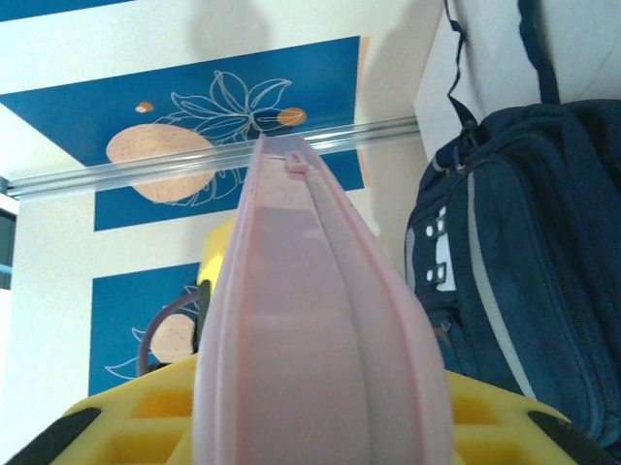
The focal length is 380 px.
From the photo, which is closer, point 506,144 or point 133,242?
point 506,144

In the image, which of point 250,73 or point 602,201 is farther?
point 250,73

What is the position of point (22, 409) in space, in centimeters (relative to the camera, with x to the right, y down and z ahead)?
(-57.6, 35.7, 76.2)

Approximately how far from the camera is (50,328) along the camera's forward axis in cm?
79.7

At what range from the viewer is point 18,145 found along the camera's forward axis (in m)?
0.741

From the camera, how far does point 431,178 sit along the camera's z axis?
0.538m

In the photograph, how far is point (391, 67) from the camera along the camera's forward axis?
0.690 metres

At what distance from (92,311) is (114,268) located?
97 mm

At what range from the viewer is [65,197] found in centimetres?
87.5

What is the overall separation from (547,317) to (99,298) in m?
0.820

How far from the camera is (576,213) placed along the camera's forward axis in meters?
0.243

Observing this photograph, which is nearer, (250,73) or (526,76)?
(526,76)

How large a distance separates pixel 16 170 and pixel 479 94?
919 millimetres

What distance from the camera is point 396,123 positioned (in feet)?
2.780

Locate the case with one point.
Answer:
(310,330)

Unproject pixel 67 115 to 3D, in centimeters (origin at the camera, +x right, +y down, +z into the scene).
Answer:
(-43.9, -21.3, 68.7)

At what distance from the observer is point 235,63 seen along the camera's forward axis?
63.1 centimetres

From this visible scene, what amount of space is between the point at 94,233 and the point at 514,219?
0.846 m
